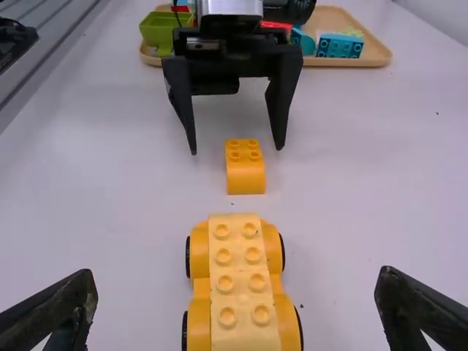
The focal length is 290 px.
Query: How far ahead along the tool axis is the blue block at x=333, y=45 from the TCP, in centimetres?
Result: 38.0
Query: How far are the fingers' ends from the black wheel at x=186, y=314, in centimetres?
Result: 7.4
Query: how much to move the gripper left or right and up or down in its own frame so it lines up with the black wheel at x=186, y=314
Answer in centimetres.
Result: 2.7 left; 5.9 down
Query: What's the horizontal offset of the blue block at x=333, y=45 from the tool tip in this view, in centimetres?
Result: 13.9 right
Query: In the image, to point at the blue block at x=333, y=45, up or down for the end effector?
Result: up
